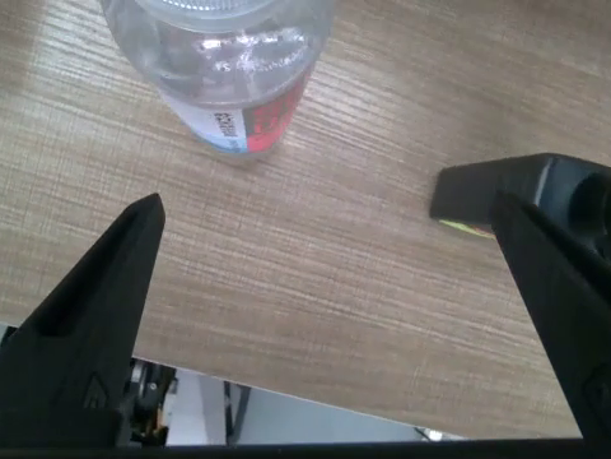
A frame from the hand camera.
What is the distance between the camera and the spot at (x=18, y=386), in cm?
6.4 cm.

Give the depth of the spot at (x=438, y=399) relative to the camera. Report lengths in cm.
Its depth is about 28.0 cm.

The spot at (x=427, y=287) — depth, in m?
0.273 m.

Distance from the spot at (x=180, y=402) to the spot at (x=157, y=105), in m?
Straight line: 0.707 m.

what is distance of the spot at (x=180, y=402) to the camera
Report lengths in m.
The depth is 0.798 m.

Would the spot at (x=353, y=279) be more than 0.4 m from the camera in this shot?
no

